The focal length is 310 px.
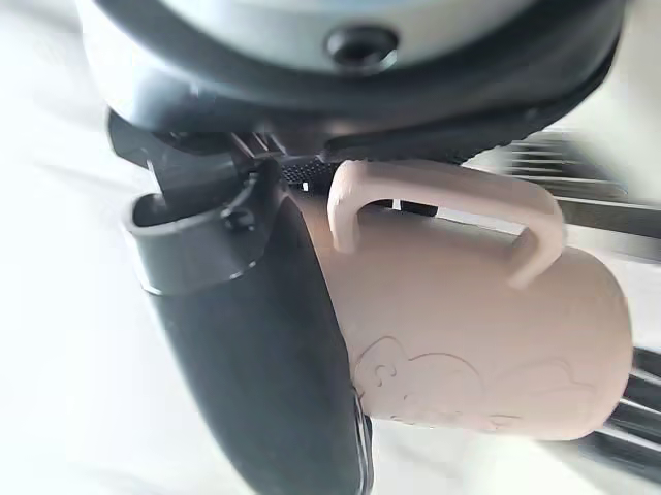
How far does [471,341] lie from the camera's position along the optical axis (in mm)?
99

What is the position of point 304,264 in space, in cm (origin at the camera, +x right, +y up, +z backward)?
(-0.6, -0.1, -6.9)

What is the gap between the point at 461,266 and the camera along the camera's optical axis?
0.322 feet

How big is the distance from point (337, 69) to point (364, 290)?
6.0 centimetres

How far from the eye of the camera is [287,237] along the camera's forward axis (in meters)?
0.065

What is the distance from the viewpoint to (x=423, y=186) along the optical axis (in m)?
0.082

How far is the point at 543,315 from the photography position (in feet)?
0.330

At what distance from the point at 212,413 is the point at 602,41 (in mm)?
98

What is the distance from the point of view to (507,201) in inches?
3.51

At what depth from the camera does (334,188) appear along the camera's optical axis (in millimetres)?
82

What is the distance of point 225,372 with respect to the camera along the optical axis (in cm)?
6.8

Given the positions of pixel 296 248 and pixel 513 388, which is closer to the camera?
pixel 296 248

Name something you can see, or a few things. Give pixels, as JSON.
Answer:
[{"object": "pale pink ceramic mug", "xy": [485, 329]}]

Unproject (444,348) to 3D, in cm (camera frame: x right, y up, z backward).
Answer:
(3.6, -2.8, -9.8)

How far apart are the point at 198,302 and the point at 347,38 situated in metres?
0.051

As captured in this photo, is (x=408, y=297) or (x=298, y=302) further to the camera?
(x=408, y=297)
